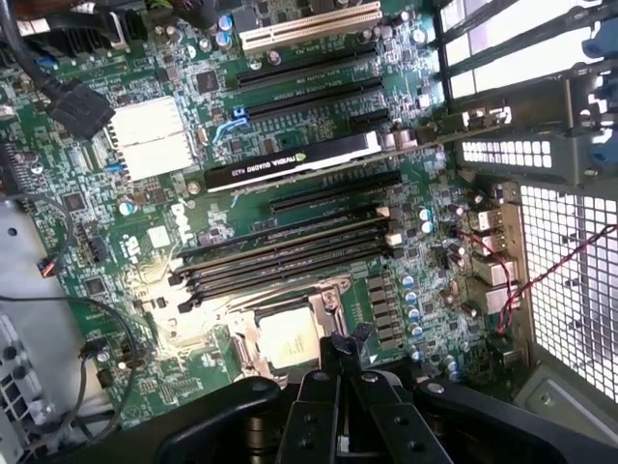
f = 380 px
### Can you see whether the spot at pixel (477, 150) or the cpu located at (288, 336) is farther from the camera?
The cpu located at (288, 336).

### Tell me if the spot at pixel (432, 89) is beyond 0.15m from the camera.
Yes.

